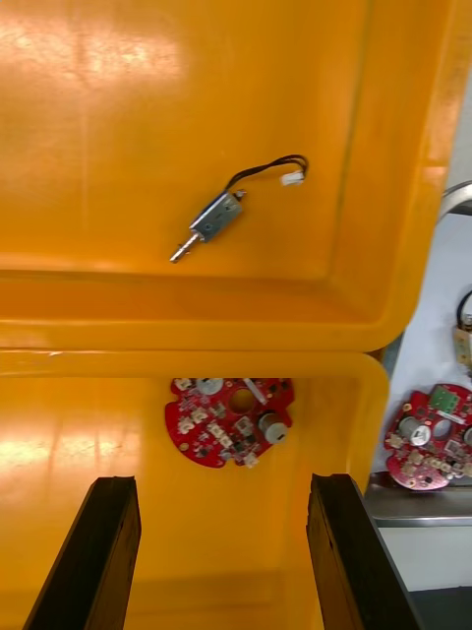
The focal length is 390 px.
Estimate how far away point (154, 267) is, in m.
0.239
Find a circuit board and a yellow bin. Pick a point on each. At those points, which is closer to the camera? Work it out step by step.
Circuit board: at (211, 423), depth ≈ 26.3 cm
Yellow bin: at (107, 141), depth ≈ 21.3 cm
Comparison: 21.3 < 26.3
Answer: yellow bin
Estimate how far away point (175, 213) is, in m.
0.230
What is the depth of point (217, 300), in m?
0.215
